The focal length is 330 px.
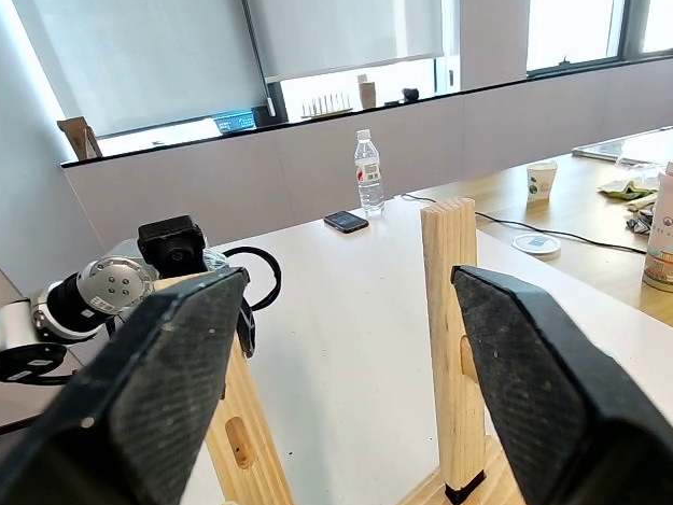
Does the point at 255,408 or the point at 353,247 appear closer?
the point at 255,408

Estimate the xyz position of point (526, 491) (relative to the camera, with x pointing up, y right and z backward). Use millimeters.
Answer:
(-49, 39, -64)

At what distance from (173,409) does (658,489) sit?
0.079 metres

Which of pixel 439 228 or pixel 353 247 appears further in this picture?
pixel 353 247

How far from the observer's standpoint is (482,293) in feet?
0.261

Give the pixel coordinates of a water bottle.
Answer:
(369, 173)

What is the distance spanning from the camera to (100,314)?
335mm

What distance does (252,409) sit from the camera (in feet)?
0.599

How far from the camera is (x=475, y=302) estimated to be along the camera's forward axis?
84 mm

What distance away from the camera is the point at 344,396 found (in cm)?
37.4

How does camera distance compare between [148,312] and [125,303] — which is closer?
[148,312]

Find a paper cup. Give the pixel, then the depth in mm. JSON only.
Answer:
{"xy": [542, 180], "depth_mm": 764}

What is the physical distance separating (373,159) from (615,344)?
63.3cm

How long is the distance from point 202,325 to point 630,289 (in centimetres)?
57.1

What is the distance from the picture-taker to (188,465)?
0.069m

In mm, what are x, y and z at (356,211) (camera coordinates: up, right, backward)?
(117, 59, -939)

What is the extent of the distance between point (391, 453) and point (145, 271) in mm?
295

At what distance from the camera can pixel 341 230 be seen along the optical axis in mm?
840

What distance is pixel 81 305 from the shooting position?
12.91 inches
